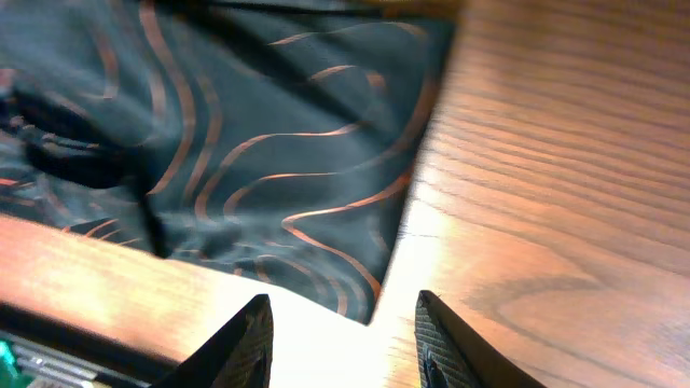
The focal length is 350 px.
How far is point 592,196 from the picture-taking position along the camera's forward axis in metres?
0.147

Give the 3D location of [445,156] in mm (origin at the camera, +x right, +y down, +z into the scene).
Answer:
(45, -16, 153)

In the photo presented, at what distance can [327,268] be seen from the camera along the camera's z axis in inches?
7.76

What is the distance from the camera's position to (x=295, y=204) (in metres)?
0.177

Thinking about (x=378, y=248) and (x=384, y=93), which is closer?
(x=384, y=93)

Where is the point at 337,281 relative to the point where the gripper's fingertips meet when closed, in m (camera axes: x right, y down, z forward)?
(-0.002, 0.017, 0.107)

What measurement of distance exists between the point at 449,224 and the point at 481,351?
4.28 inches

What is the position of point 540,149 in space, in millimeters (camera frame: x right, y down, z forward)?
(81, -18, 142)

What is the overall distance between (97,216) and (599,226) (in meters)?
0.269

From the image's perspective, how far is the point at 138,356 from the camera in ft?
0.972

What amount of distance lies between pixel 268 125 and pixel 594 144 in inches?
5.36

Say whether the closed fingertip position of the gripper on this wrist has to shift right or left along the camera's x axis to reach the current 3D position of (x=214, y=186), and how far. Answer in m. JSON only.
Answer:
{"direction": "left", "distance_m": 0.066}

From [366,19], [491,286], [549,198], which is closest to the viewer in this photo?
[366,19]

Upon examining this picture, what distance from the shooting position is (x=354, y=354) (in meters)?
0.233

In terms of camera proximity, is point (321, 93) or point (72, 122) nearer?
point (321, 93)

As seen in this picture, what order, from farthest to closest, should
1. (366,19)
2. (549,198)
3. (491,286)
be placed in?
(491,286), (549,198), (366,19)

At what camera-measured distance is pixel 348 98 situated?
0.147m

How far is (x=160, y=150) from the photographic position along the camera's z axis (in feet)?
0.599

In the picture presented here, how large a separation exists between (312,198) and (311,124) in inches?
1.51

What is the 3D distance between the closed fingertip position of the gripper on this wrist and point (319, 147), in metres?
0.087

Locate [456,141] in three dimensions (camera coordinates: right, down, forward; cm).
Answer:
(4.9, -2.2, 14.8)

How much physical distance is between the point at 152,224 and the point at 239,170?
0.073 meters

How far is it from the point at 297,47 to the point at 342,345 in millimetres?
184

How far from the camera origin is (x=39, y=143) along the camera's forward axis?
0.197 meters

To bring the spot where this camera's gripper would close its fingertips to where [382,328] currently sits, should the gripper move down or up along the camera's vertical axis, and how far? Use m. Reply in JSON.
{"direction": "down", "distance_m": 0.049}

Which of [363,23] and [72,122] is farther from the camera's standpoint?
[72,122]

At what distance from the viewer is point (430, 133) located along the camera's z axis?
14.9 cm
